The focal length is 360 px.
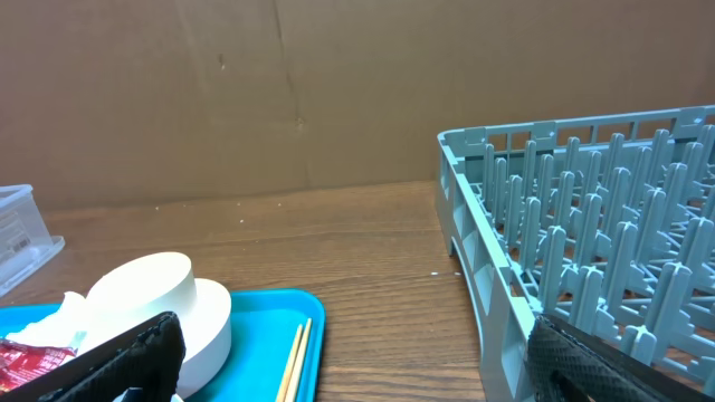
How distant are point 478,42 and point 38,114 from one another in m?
0.732

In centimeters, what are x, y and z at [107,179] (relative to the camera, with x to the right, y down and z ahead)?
(-45.4, -3.7, 66.2)

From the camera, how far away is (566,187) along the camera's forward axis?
1.260 feet

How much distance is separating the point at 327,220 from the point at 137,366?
1.533 feet

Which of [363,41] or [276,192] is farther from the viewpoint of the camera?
[276,192]

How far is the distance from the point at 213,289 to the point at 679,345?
1.250ft

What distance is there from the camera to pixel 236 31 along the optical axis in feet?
1.769

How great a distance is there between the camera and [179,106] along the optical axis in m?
0.594

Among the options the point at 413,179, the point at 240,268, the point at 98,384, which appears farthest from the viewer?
the point at 413,179

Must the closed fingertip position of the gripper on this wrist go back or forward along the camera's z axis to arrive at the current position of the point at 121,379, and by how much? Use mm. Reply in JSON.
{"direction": "back", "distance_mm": 23}

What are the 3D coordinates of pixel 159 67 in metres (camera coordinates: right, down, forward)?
(-0.308, -0.209, 0.568)

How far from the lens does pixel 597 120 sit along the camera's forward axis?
0.470 metres

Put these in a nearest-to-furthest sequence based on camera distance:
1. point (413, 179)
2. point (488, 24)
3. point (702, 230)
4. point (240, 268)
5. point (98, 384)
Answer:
point (98, 384), point (702, 230), point (240, 268), point (488, 24), point (413, 179)

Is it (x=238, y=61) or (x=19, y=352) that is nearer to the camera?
(x=19, y=352)

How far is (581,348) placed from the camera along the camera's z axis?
74mm

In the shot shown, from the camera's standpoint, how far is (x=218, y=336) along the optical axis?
0.295 m

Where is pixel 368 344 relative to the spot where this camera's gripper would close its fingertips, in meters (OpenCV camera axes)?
(0.013, 0.096, 0.232)

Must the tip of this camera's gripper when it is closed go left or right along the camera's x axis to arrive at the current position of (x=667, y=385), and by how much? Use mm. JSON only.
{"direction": "right", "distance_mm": 51}

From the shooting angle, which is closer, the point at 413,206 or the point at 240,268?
the point at 240,268

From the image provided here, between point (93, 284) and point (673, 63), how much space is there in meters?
0.874

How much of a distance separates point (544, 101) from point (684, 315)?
386 mm

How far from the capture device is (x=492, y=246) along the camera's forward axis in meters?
0.258

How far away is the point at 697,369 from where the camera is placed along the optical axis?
0.814ft

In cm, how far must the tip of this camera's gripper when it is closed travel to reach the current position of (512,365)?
16.5

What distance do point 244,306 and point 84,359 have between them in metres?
0.331

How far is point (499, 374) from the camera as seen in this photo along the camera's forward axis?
0.234m

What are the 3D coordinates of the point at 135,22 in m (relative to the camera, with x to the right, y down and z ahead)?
(-0.329, -0.266, 0.540)
